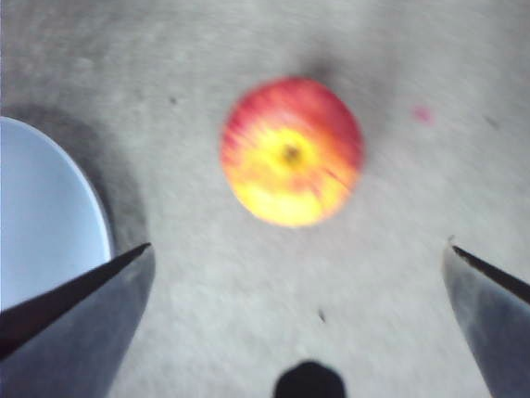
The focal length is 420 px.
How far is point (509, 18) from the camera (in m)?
0.235
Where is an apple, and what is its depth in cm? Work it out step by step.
Location: (291, 143)
Endpoints: (259, 86), (325, 217)
Size in the image = √((325 − 259)² + (217 − 86)²) = 147 px
Physical size ≈ 7.3 cm
Distance from the camera = focal length × physical size / size in the image = 420 × 7.3 / 147 = 20.9 cm
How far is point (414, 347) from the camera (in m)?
0.247
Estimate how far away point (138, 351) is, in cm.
28.7
